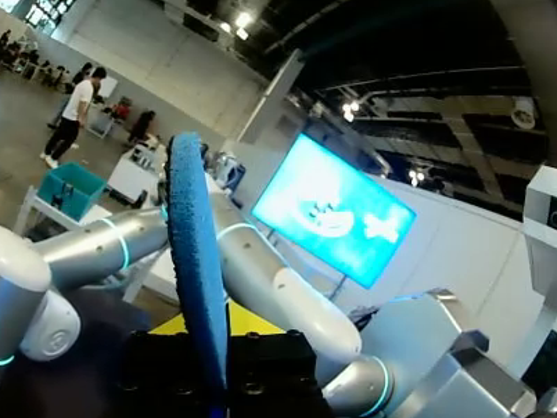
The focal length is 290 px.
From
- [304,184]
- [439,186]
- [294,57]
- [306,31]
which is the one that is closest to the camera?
[304,184]

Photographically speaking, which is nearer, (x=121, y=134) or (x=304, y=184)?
(x=304, y=184)

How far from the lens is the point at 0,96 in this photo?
351.8cm

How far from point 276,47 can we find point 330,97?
1.981 meters

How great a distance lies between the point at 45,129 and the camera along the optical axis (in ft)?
13.160

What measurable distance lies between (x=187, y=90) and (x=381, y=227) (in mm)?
6626

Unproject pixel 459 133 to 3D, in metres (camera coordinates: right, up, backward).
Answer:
(4.041, 1.517, -5.384)

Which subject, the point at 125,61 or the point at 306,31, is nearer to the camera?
the point at 306,31

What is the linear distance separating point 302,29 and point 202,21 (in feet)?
9.177

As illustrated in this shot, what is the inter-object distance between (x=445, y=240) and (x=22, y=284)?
3.101 metres

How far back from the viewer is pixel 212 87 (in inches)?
277.09

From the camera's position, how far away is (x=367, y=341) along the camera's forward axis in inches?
21.69

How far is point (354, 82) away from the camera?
605.4 cm

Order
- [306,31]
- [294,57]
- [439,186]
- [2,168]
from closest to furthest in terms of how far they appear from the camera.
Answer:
1. [2,168]
2. [306,31]
3. [294,57]
4. [439,186]

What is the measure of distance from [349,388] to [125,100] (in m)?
7.921

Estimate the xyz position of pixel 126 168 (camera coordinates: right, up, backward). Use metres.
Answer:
(-2.081, 0.558, -3.635)

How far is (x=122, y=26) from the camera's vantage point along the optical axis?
20.085 ft

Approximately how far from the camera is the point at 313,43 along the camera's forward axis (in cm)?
556.4

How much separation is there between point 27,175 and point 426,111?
23.476ft

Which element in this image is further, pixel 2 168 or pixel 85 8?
pixel 85 8

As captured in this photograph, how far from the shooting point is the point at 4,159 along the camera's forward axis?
2.336 m

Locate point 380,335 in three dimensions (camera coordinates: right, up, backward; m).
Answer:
(0.213, -0.251, -0.525)

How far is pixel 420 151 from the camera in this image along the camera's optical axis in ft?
22.068
